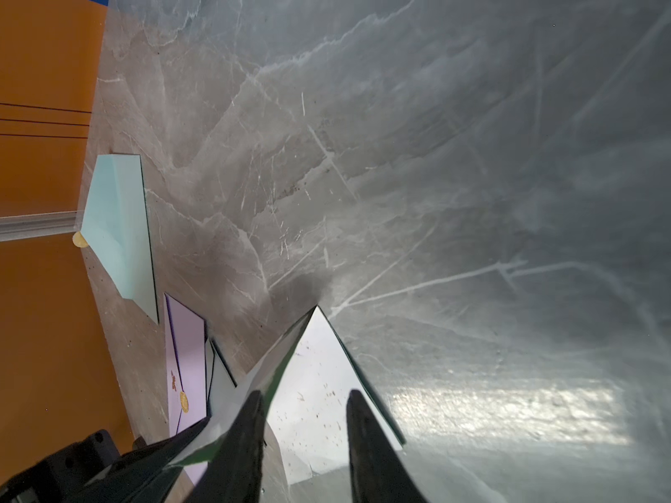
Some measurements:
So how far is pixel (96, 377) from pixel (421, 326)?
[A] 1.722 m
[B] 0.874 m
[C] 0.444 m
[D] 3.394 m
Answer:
[B]
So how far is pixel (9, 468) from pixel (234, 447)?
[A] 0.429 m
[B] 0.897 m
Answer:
[B]
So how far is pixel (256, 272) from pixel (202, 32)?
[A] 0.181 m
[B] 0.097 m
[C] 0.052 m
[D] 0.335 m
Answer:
[A]
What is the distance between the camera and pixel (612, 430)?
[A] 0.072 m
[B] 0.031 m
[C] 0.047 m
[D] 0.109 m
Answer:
[D]
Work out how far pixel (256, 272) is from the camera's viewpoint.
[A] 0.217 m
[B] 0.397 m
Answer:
[A]
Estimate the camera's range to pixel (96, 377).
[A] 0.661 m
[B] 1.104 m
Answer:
[A]
